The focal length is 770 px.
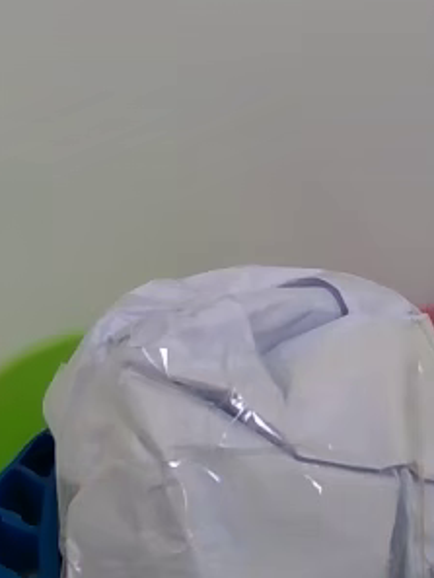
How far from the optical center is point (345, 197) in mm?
447

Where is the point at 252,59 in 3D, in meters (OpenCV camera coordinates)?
(0.018, -0.117, 0.380)

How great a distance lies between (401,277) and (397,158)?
89 millimetres

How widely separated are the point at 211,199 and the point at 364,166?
0.095m

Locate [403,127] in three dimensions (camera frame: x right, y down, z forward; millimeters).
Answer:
(109, -95, 434)

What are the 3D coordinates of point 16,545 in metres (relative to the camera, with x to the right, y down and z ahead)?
(-0.027, 0.035, 0.111)

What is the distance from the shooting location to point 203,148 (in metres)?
0.398

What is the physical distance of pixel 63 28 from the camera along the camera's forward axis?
1.125 feet

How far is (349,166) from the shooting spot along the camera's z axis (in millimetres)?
435

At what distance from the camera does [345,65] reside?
1.309 feet

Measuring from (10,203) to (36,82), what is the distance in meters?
0.063

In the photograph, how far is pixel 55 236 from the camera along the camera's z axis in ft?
1.306

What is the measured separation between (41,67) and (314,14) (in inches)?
5.46

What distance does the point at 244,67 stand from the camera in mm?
381

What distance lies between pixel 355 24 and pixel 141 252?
167mm

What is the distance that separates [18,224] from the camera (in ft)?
1.274

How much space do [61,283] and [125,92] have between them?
110 millimetres

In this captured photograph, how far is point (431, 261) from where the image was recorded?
0.499m
